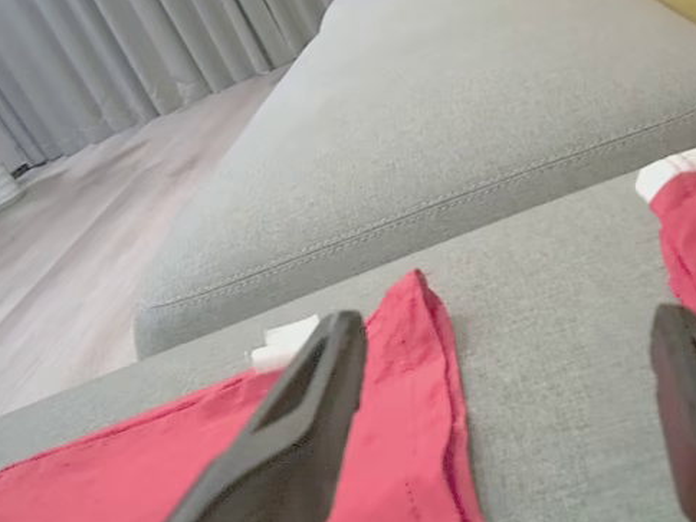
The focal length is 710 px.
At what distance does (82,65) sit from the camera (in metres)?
3.747

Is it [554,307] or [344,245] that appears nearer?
[554,307]

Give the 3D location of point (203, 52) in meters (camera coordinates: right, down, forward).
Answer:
(-0.676, -1.009, 3.657)

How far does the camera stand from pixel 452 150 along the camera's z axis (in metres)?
0.536

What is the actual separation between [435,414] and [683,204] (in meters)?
0.099

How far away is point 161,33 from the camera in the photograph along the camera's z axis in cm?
363.6

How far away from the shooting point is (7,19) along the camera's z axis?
12.098 feet

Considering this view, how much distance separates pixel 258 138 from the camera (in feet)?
2.572

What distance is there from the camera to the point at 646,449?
0.176 meters

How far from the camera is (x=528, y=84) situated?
56.3cm

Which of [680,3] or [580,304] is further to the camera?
[680,3]

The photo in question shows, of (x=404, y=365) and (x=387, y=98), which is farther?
(x=387, y=98)

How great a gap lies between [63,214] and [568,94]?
2459 mm

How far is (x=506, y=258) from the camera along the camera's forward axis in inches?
12.39

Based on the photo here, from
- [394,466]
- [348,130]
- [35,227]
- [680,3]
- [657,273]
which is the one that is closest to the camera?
[394,466]

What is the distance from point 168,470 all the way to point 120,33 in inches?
146.29

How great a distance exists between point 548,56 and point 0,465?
19.34 inches

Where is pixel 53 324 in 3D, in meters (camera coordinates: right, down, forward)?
(-0.644, 0.143, 1.746)

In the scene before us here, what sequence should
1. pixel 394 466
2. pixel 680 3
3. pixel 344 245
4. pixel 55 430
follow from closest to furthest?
pixel 394 466 → pixel 55 430 → pixel 344 245 → pixel 680 3

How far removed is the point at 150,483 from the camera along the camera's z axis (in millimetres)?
267

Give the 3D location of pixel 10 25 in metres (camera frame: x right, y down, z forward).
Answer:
(-1.548, -1.106, 3.698)

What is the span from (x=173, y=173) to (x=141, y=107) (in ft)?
4.612

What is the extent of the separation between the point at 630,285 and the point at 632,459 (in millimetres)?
86
